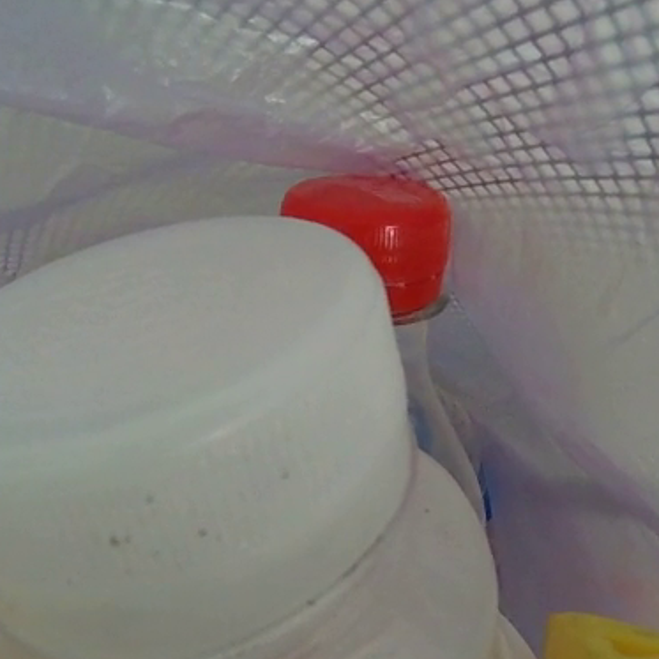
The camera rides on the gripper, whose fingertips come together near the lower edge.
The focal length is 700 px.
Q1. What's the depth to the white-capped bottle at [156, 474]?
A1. 53 mm

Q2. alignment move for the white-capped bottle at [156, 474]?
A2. left: 12 mm, then up: 43 mm

